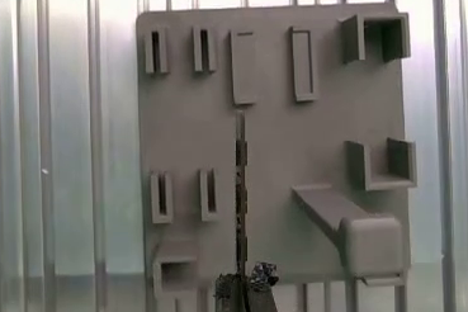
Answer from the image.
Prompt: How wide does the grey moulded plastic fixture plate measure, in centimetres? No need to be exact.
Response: 20 cm

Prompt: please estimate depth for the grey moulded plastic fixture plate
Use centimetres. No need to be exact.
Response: 38 cm

